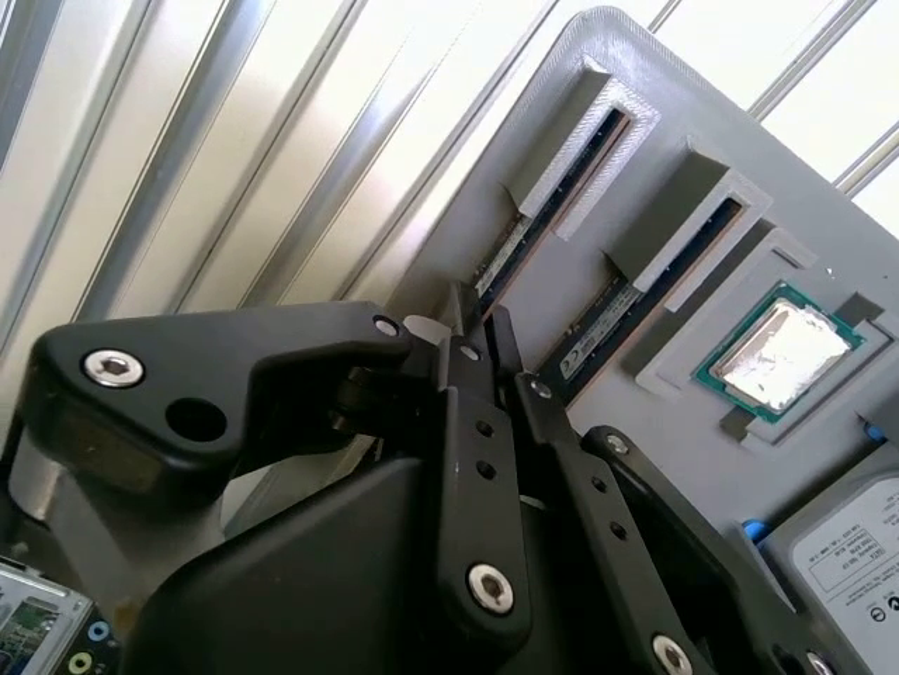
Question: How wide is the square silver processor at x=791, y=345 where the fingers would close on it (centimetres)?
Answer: 3.3 cm

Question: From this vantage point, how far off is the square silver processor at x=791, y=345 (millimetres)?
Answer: 163 mm

